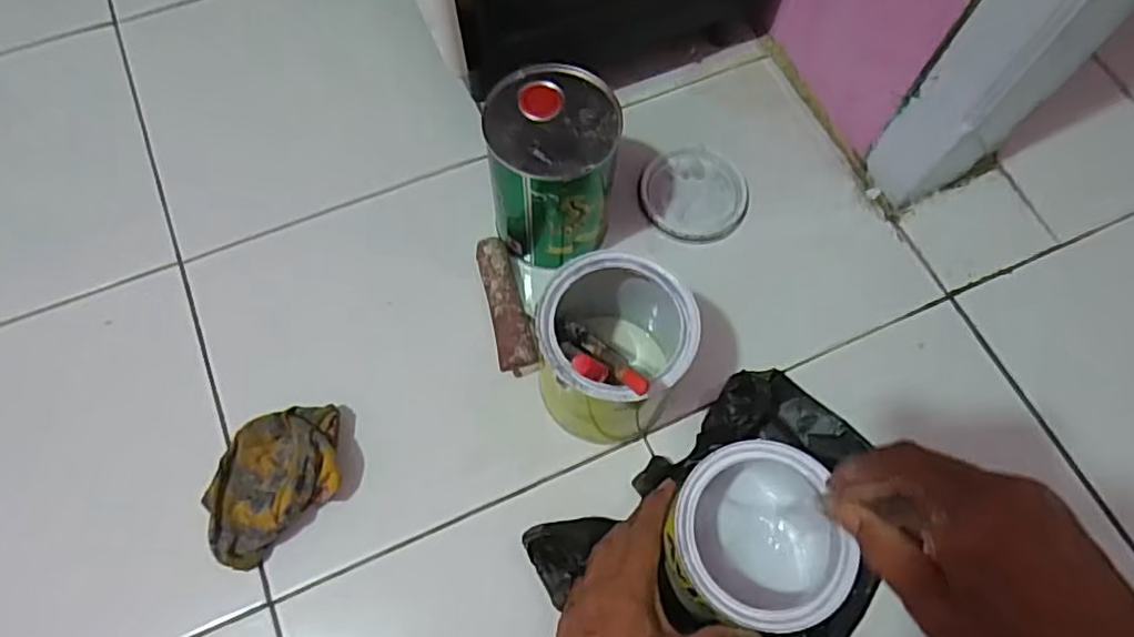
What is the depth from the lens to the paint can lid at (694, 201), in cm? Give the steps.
Edge pixels: (639, 194), (749, 195)
Physical size across the line of sight ≈ 9.9 cm
Size in the image = √((749 - 639)² + (195 - 194)²) = 110 px
Focal length ≈ 680 px
Distance from the camera = focal length × physical size / size in the image = 680 × 9.9 / 110 = 61.2 cm
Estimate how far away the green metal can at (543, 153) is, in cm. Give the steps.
Edge pixels: (548, 63), (548, 270)
Physical size across the line of sight ≈ 16.4 cm
Size in the image = 270 - 63 = 207 px
Distance from the camera = focal length × physical size / size in the image = 680 × 16.4 / 207 = 53.9 cm
